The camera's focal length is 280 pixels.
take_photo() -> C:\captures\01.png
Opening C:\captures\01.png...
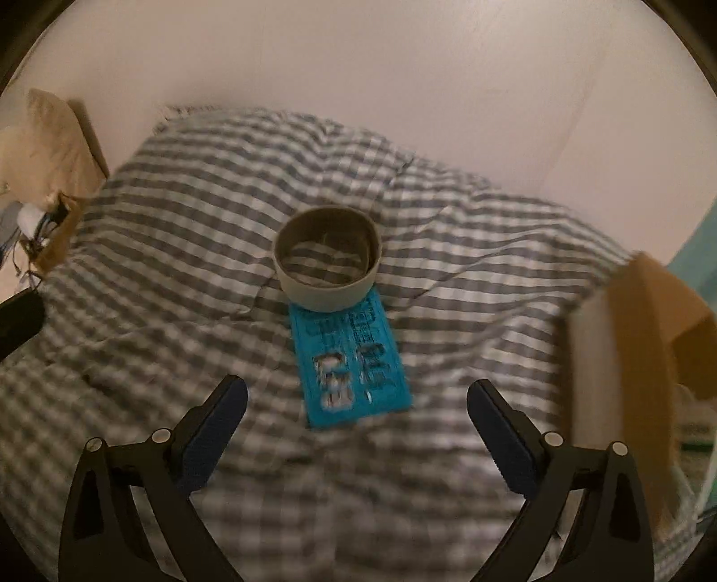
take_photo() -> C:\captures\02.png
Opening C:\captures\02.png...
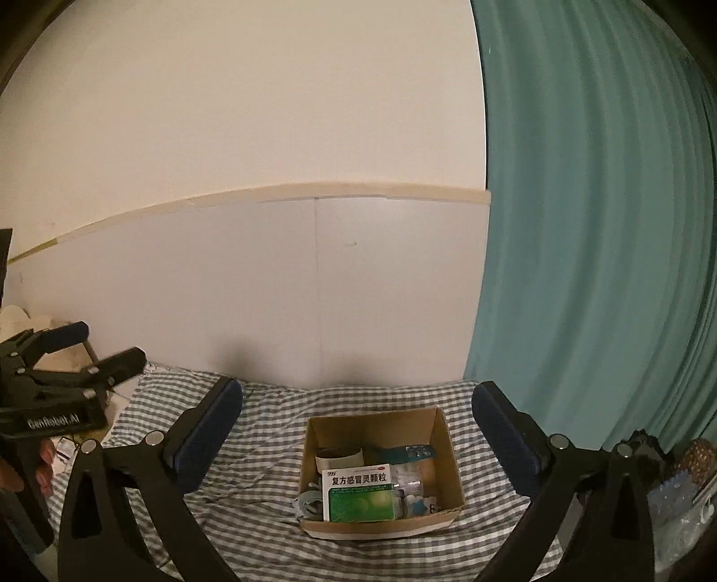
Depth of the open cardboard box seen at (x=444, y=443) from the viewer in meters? 0.369 m.
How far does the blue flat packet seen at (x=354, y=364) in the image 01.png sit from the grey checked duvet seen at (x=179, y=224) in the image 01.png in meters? 0.180 m.
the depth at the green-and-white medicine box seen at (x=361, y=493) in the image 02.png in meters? 0.272 m.
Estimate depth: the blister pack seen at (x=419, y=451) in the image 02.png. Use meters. 0.421 m.
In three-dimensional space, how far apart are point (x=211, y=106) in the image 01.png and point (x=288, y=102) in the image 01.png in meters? 0.120 m.
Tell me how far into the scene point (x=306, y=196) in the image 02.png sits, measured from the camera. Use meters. 0.461 m.
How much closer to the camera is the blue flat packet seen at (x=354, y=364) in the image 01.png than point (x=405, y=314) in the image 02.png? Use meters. 0.366 m.
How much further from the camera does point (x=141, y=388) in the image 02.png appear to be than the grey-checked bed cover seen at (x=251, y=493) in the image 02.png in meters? 0.147 m.
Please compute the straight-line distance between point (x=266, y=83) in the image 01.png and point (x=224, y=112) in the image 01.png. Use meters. 0.070 m.
